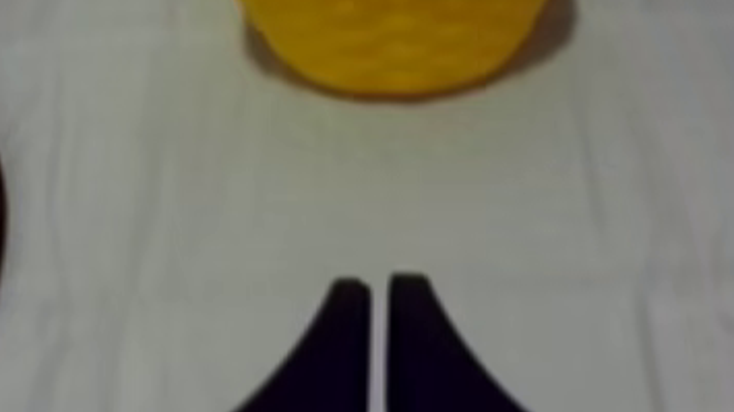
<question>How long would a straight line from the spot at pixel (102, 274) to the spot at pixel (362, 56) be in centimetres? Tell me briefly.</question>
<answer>Close to 16.4 centimeters.</answer>
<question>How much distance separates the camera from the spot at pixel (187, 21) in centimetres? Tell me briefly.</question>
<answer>Roughly 46.1 centimeters from the viewpoint.</answer>
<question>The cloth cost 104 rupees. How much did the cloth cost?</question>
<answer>The cloth cost 104 rupees.</answer>
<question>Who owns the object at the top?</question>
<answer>I can't tell who owns it from the photo.</answer>
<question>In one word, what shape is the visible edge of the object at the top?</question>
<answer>Curved</answer>
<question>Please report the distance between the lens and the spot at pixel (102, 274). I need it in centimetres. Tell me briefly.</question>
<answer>Close to 37.4 centimeters.</answer>
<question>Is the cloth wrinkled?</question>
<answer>Yes, it has some creases.</answer>
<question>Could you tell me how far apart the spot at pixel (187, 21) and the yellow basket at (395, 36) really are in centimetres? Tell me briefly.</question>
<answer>About 15.7 centimeters.</answer>
